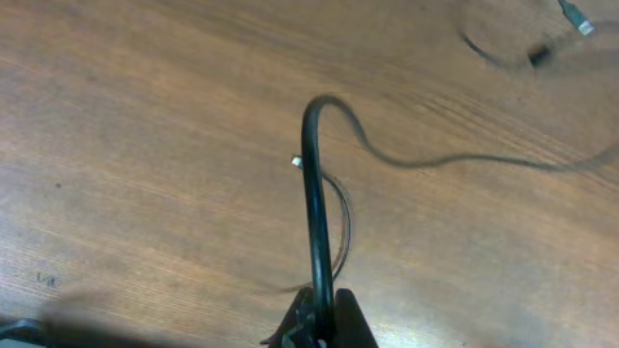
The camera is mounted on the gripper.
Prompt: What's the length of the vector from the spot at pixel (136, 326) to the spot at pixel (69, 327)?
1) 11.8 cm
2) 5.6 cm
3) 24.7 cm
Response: 2

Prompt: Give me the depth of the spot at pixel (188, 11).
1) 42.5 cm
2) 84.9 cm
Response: 1

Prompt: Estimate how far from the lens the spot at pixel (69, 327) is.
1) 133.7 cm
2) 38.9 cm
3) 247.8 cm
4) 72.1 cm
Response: 2

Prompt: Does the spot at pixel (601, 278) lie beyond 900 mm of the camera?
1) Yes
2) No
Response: 2

